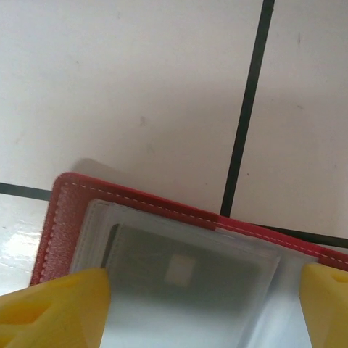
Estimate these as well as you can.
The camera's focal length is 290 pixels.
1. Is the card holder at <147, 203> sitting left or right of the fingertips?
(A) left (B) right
A
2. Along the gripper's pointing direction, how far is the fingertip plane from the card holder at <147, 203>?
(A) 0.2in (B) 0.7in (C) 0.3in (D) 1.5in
B
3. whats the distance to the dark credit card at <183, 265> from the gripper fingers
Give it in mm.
11mm
